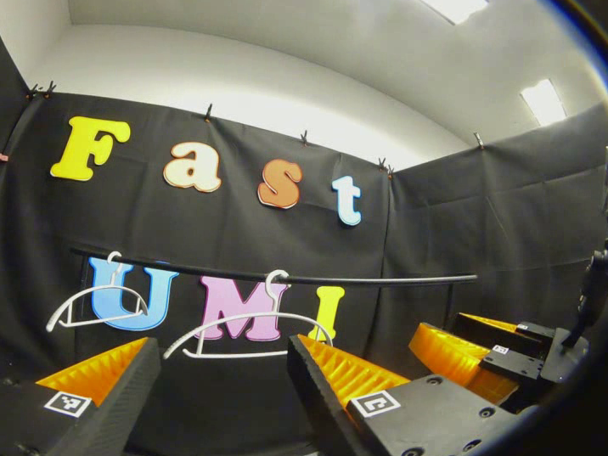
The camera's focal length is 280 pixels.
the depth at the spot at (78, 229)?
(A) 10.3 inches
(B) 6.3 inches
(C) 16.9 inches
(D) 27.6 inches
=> (D) 27.6 inches
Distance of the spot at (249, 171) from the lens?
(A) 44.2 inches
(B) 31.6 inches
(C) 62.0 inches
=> (A) 44.2 inches
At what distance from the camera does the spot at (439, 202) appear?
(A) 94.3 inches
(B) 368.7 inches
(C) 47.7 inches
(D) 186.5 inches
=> (C) 47.7 inches
